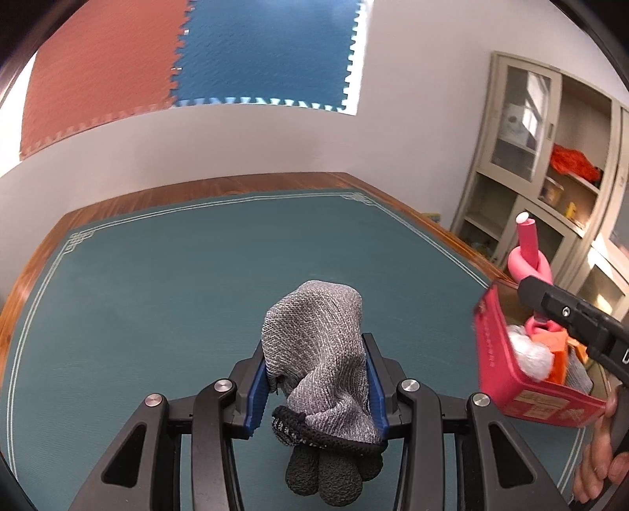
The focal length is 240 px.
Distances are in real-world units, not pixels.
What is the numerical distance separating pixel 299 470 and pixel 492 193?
1911 millimetres

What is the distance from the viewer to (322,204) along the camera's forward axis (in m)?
0.52

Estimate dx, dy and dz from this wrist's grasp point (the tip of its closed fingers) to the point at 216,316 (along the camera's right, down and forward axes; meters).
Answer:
(-0.104, 0.008, 0.104)

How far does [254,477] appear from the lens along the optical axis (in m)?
0.12

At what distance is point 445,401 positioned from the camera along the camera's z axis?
0.07 meters

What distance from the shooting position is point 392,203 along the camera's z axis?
0.61 metres

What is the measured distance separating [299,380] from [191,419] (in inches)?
1.99

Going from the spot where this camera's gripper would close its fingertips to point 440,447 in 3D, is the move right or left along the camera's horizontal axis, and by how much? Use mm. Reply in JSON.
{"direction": "right", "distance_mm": 34}

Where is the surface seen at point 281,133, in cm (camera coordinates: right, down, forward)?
(-11.1, -43.8, 64.8)

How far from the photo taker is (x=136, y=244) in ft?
1.04

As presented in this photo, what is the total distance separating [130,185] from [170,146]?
16.1 cm

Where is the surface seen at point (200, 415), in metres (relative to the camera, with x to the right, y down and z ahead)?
(-0.037, 0.044, 0.061)

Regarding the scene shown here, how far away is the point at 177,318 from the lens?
0.22 m

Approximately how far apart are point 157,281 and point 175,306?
0.06 m

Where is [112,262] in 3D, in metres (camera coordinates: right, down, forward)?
(-0.313, -0.020, 0.271)

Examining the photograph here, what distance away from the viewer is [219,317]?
0.765ft

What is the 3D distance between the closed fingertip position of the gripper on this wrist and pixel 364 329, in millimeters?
129

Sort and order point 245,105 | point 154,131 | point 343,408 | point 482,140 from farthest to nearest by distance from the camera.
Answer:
point 482,140 > point 245,105 > point 154,131 > point 343,408

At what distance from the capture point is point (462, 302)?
30.5cm

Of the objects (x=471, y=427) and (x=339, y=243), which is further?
(x=339, y=243)

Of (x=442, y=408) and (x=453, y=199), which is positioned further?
(x=453, y=199)

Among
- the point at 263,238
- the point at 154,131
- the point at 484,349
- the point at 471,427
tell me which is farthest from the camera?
the point at 154,131

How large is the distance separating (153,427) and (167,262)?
29.5cm

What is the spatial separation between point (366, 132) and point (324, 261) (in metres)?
0.68

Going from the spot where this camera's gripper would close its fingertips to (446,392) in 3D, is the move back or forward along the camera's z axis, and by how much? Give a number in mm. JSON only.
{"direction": "forward", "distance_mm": 60}

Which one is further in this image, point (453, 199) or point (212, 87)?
point (453, 199)

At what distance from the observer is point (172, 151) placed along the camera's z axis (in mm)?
523
